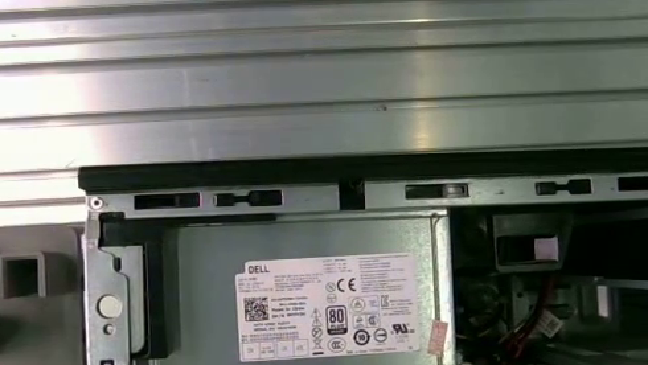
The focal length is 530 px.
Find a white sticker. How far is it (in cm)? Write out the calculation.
Location: (341, 304)
Edge pixels: (237, 312), (416, 302)
Apparent size = √((416 - 237)² + (312 - 302)²) = 179 px
Real size ≈ 7.7 cm
Depth = focal length × real size / apparent size = 530 × 7.7 / 179 = 22.8 cm
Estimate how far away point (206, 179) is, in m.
0.214
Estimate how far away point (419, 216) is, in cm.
22.5
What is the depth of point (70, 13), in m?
0.385
